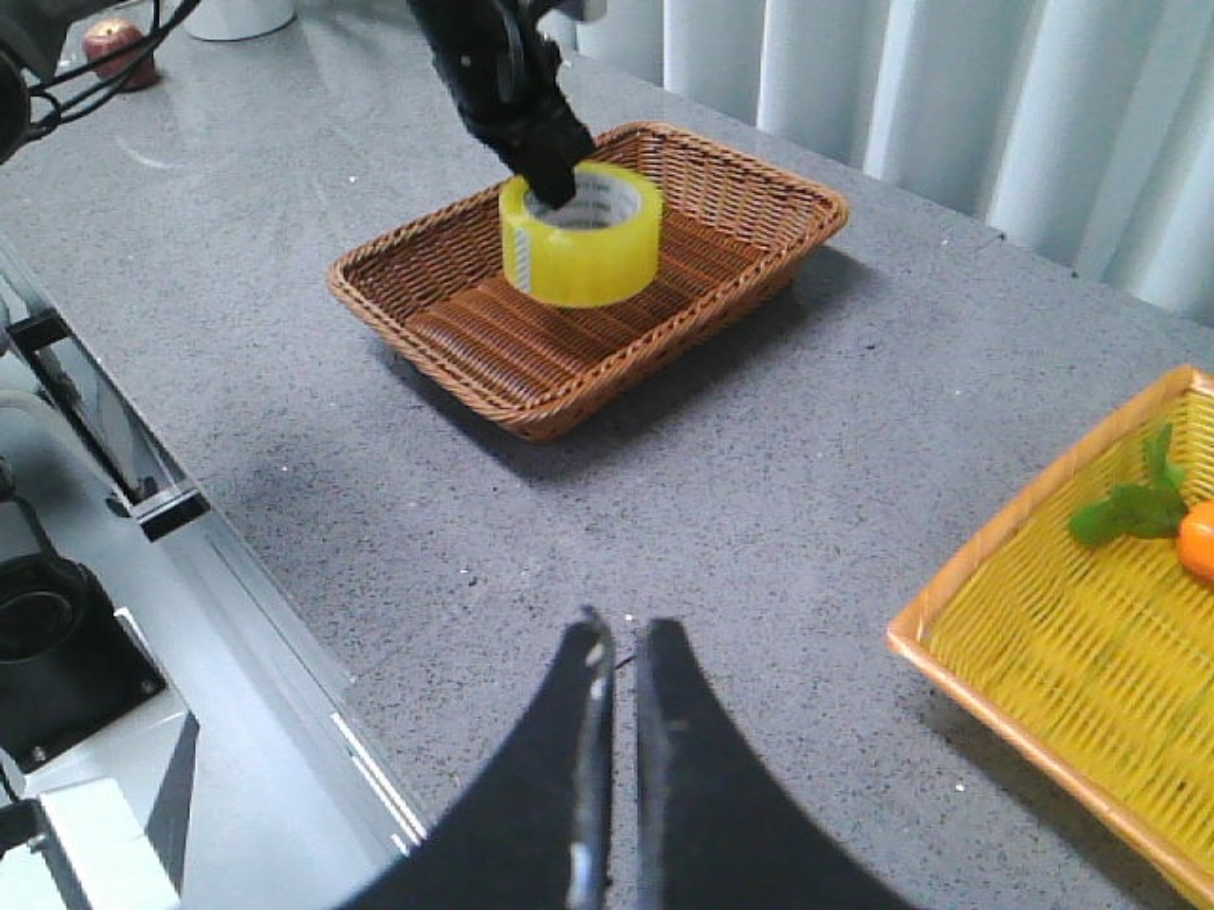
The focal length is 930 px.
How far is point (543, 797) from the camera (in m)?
0.075
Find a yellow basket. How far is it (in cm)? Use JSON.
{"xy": [1076, 649], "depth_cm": 48.6}
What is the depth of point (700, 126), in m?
0.956
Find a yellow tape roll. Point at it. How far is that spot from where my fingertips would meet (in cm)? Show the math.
Where the fingertips would meet: at (620, 687), depth ≈ 11.7 cm
Yellow tape roll: at (588, 251), depth ≈ 61.2 cm
Ahead = object depth − fingertip depth = 61.2 − 11.7 = 49.5 cm
Right of the fingertips ≈ -1.8 cm
Down from the fingertips ≈ -15.3 cm
Straight-line distance = √(ahead² + right² + down²) = √(49.5² + (-1.8)² + (-15.3)²) = 51.8 cm
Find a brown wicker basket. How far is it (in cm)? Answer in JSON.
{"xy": [533, 364], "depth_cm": 67.2}
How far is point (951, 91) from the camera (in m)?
0.790
